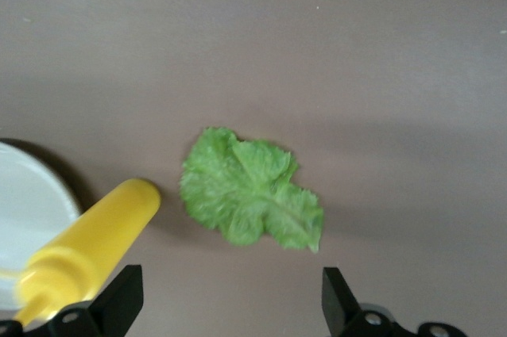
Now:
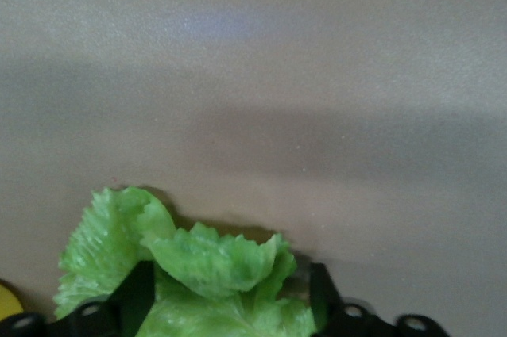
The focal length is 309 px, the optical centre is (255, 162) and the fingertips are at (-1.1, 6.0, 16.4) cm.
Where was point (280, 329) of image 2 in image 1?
[289, 203]
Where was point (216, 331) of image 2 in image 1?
[258, 201]
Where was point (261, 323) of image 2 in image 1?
[279, 197]
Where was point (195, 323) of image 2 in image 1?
[249, 196]
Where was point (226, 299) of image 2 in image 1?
[265, 184]
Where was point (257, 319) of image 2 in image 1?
[278, 195]
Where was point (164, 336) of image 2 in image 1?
[234, 203]
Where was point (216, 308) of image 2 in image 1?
[259, 189]
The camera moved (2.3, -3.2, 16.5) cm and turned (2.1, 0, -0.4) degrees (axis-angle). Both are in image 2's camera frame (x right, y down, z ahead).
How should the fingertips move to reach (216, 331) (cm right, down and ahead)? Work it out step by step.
In image 1: (258, 201)
Lens distortion: small
Corrected for the turn = (258, 201) rotated by (-2.1, 0, 0.4) degrees = (258, 213)
Disparity in y = 213 − 331 = -118 px
Pixels from centre = 213 − 162 = 51 px
Depth = (focal length × move down − pixels from centre × move ahead) / disparity = (309 × (-3.2) − 51 × 16.5) / (-118) = (-988.8 − 841.5) / (-118) = -1830.3 / (-118) = 15.5 cm
Right of the camera = (x − centre x) × depth / focal length = (216 − 255) × 15.5 / 309 = -2.0 cm
Down from the camera = (y − centre y) × depth / focal length = (331 − 162) × 15.5 / 309 = 8.5 cm
From the fingertips = (right, down, depth) − fingertips = (-2.0, 8.5, 15.5) − (-1.1, 6.0, 16.4) = (-0.9, 2.5, -0.9) cm
Would closing now pinch that exact spot? no
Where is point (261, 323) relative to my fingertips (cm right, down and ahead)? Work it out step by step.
In image 1: (279, 197)
Lens distortion: small
Corrected for the turn = (279, 197) rotated by (-2.1, 0, 0.4) degrees = (279, 209)
Disparity in y = 209 − 323 = -114 px
Pixels from centre = 209 − 162 = 47 px
Depth = (focal length × move down − pixels from centre × move ahead) / disparity = (309 × (-3.2) − 47 × 16.5) / (-114) = (-988.8 − 775.5) / (-114) = -1764.3 / (-114) = 15.5 cm
Right of the camera = (x − centre x) × depth / focal length = (261 − 255) × 15.5 / 309 = 0.3 cm
Down from the camera = (y − centre y) × depth / focal length = (323 − 162) × 15.5 / 309 = 8.1 cm
From the fingertips = (right, down, depth) − fingertips = (0.3, 8.1, 15.5) − (-1.1, 6.0, 16.4) = (1.4, 2.1, -0.9) cm
Would closing now pinch that exact spot? no
